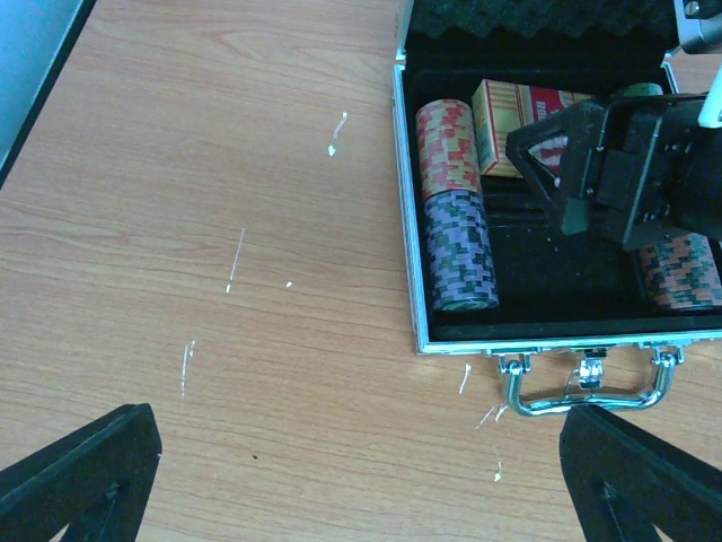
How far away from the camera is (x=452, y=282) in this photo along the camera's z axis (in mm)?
256

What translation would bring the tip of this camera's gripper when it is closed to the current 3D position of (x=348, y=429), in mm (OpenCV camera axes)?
(-6, 61, 173)

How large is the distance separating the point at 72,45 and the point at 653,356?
0.486 m

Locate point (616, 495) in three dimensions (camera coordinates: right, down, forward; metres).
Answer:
(0.048, 0.041, 0.080)

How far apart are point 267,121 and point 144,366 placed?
195 millimetres

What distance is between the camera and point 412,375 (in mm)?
280

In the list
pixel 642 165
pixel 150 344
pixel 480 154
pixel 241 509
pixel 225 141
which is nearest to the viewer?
pixel 642 165

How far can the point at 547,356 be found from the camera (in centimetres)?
28.7

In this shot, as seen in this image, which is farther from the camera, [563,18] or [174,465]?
[563,18]

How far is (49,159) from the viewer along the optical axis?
0.318 metres

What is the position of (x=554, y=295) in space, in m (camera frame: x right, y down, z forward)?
(0.132, 0.015, 0.294)

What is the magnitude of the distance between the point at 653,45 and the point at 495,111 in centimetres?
13.6

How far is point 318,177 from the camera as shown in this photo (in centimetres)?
32.1

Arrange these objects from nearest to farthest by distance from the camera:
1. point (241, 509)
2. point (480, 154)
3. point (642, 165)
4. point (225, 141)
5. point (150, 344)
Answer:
point (642, 165) < point (241, 509) < point (150, 344) < point (480, 154) < point (225, 141)

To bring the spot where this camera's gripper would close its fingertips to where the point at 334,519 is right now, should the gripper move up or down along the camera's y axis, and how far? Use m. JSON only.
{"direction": "down", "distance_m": 0.108}

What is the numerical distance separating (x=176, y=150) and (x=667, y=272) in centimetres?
34.2

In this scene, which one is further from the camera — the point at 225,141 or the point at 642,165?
the point at 225,141

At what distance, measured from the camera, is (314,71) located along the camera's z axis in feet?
1.151

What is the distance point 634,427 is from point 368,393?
0.207 meters

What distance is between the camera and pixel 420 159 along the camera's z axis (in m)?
0.294

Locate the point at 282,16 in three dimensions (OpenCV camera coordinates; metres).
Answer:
(-0.062, -0.216, 0.368)

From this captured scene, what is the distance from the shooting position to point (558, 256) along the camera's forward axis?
0.303 meters

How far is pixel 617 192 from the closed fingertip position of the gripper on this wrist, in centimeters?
17.8

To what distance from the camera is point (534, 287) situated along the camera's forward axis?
295 mm

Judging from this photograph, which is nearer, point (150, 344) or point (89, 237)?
point (150, 344)

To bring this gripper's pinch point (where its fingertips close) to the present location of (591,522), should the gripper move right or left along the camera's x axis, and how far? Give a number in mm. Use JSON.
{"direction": "right", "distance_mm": 44}

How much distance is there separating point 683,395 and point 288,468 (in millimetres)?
255
